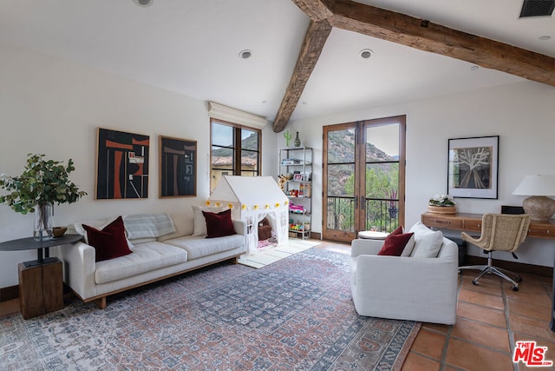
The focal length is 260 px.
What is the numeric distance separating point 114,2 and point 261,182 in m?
3.41

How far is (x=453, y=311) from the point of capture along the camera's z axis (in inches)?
92.4

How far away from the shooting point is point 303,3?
2791 millimetres

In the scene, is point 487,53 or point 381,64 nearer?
point 487,53

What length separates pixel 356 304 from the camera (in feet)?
8.48

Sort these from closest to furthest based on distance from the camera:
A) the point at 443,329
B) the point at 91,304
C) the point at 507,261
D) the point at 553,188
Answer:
the point at 443,329, the point at 91,304, the point at 553,188, the point at 507,261

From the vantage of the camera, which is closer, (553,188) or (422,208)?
(553,188)

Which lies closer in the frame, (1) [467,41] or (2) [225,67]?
(1) [467,41]

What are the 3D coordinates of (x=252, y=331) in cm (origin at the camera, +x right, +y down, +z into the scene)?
(-21, 126, 229)

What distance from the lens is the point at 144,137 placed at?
156 inches

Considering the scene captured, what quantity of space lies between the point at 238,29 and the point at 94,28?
1574 mm

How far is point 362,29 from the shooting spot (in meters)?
3.08

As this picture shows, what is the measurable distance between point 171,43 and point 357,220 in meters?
4.39

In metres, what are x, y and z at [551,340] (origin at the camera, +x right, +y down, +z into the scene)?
(2.27, 1.28, 2.20)

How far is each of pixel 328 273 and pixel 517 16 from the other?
3.50 meters

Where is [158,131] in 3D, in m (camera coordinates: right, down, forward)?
(-1.88, -0.85, 4.17)

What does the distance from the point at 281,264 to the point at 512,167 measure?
373 cm

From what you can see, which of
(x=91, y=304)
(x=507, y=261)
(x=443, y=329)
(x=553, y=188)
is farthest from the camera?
(x=507, y=261)

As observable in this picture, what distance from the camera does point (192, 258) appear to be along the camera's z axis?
11.3 feet

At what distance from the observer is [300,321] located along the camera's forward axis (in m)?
2.45

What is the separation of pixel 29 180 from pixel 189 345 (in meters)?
2.20

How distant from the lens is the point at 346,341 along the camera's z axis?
84.7 inches

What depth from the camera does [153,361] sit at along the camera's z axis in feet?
6.28
